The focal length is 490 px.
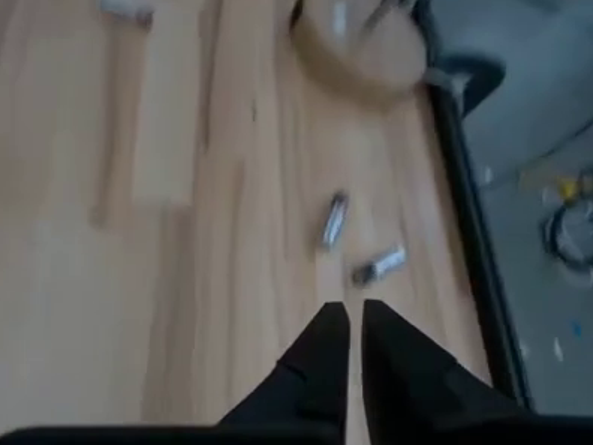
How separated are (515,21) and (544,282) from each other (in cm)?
165.6

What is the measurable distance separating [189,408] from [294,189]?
18.3 centimetres

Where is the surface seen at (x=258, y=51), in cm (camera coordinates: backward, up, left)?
(-44.4, 15.3, 3.4)

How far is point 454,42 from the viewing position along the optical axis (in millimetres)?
2330

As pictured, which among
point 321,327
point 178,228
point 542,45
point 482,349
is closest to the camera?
point 321,327

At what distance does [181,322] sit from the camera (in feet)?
0.989

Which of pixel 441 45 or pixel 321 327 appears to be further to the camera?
pixel 441 45

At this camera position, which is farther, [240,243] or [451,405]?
[240,243]

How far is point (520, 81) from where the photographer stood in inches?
96.35

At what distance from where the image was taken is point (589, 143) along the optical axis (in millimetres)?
2474

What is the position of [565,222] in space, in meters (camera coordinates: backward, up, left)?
(-2.005, -0.001, -1.102)

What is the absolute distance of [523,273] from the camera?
1.778 m

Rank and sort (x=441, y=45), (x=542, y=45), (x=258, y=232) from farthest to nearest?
(x=542, y=45) > (x=441, y=45) > (x=258, y=232)

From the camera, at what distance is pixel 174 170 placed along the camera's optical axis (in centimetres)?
34.9

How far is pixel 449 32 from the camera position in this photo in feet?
7.723

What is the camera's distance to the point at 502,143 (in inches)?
83.14

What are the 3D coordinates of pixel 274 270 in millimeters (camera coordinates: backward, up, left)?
(-348, -34, 15)

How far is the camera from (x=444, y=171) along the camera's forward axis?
48.6cm

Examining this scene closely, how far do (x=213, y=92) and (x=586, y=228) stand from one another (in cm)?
209.4

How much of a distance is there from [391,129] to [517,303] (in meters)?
1.438

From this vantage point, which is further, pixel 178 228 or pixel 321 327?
pixel 178 228

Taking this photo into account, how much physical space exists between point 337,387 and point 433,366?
0.052 feet

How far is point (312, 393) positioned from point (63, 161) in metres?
0.299
